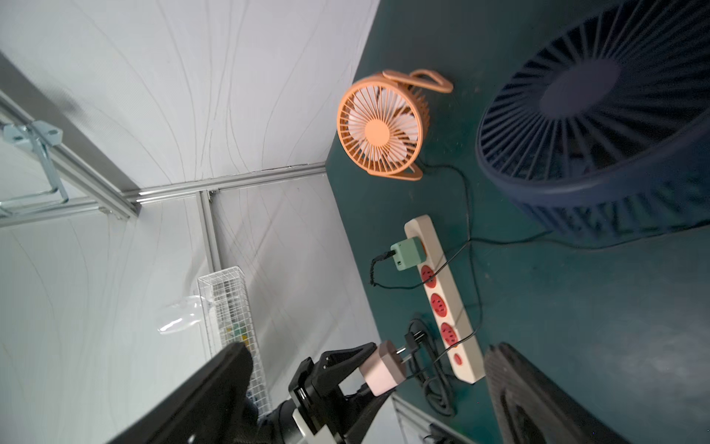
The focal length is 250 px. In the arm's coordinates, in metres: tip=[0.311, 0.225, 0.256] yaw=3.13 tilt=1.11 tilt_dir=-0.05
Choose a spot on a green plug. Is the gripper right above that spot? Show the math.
Green plug: pixel (410, 255)
Spot straight below the gripper: (649, 225)
Offset right in the image ≈ -0.211 m
Offset up in the image ≈ -0.128 m
Image right, in the arm's axes = (cos(yaw), sin(yaw)) = (cos(3.13), sin(3.13)) = (-1.000, 0.012)
Image up, in the arm's axes = (-sin(yaw), cos(yaw)) = (-0.012, -1.000)
Move = offset right × image right + offset up × image up = -0.211 × (-1.000, 0.012) + (-0.128) × (-0.012, -1.000) = (0.213, 0.125) m
New position = tip + move = (0.311, 0.225) + (0.213, 0.125) = (0.524, 0.350) m
Distance to move = √(0.213² + 0.125²) = 0.247 m
Lined up (within 0.02 m)? 0.247 ≥ 0.02, so no
